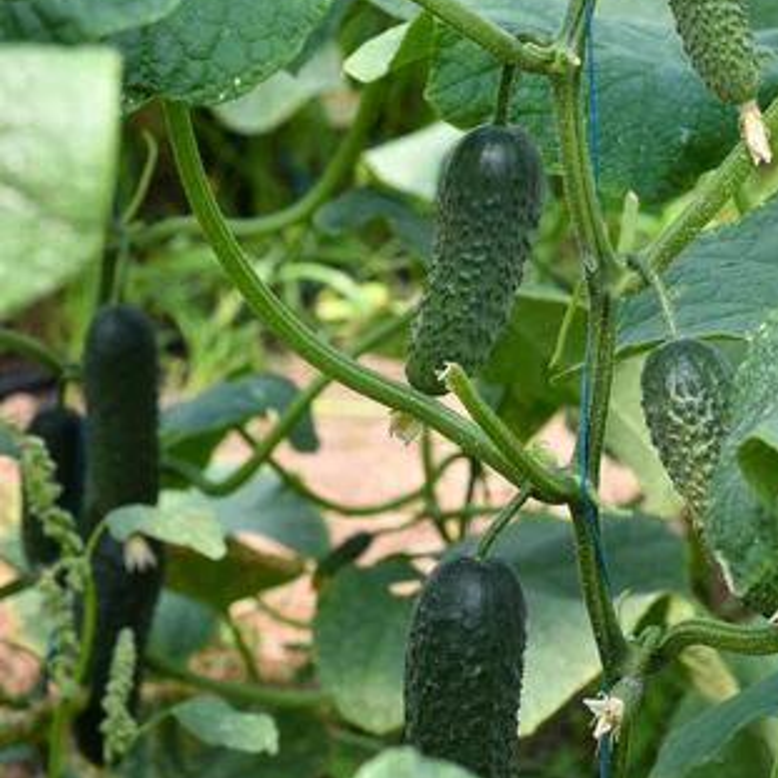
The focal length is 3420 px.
**What is the depth value of the dark cucumber in shade @ (476, 251), in m? Leave out the unit.**
1.2

**How far does the cucumber @ (701, 449) lie from the point of view of this shot, in m? Leave out the unit.**
1.1

**Not the pixel distance, the real one: how far is the large green leaf @ (629, 93) from the cucumber @ (701, 449), in m? Leave out the unit.**
0.4

**how far past pixel (216, 53) is pixel (108, 491), depth-wise
[m] Leave out the unit.**
0.5

**Determine the distance from the dark cucumber in shade @ (476, 251) to pixel (71, 434). [m] Leave out the unit.**
0.7

**Depth-wise, pixel (111, 599) or the large green leaf @ (629, 93): which comes first?**
large green leaf @ (629, 93)

